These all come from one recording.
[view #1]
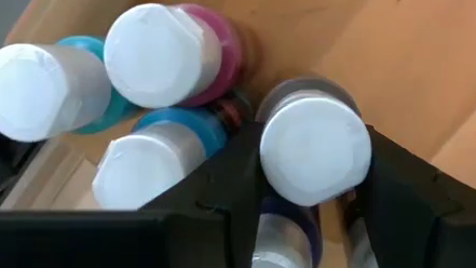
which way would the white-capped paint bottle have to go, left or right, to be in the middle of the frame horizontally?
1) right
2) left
2
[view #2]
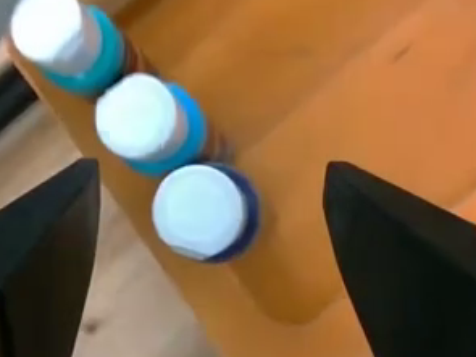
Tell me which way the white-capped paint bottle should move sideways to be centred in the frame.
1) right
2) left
1
